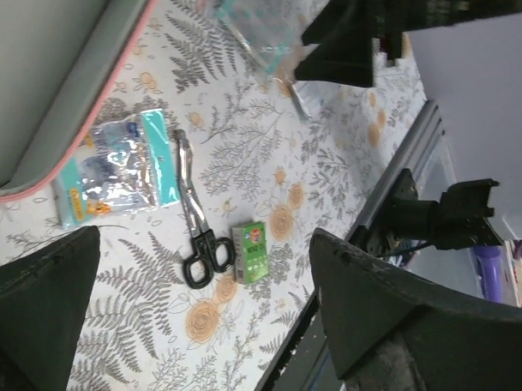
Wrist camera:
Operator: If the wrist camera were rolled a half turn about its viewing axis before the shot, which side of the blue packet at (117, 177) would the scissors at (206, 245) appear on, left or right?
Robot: left
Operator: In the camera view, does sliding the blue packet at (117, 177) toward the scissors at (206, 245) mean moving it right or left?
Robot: right
